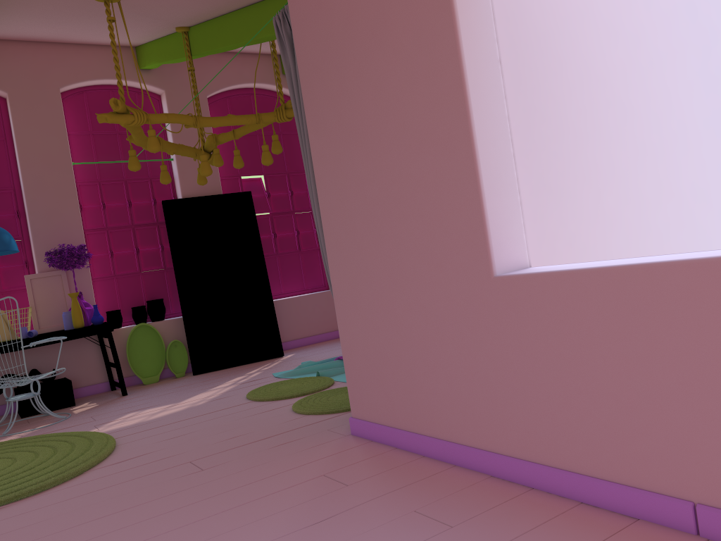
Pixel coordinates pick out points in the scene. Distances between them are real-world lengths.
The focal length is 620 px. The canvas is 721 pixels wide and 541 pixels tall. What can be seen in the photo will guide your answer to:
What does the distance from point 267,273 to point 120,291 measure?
1.99 m

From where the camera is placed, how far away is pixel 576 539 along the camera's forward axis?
86.3 inches

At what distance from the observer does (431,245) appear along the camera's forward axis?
3.05 m

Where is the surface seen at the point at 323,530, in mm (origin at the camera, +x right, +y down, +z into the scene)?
(-154, 1048, 2595)

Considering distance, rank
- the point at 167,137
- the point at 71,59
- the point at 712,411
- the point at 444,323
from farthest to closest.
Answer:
1. the point at 167,137
2. the point at 71,59
3. the point at 444,323
4. the point at 712,411

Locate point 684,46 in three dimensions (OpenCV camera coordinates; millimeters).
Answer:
(1978, -1407, 3808)

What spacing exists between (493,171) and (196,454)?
2.65 m

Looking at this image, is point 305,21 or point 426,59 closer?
point 426,59

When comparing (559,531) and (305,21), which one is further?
(305,21)

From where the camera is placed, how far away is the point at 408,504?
8.93 feet

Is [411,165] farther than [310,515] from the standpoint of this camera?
Yes

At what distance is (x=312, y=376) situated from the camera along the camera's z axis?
19.9 feet

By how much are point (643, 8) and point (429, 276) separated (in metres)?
2.07

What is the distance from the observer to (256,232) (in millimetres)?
8194

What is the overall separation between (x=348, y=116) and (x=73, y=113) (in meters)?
5.42

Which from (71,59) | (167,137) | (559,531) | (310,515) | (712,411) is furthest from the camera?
(167,137)

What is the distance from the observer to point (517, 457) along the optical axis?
2.77 m

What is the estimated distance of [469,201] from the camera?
2.79 metres

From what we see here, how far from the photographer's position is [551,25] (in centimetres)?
315

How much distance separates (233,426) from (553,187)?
2.92 m

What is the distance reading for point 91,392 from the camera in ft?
23.8

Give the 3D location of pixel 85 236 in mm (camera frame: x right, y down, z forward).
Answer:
(-3322, -500, 7544)

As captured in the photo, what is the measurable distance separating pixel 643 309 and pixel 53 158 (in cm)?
694
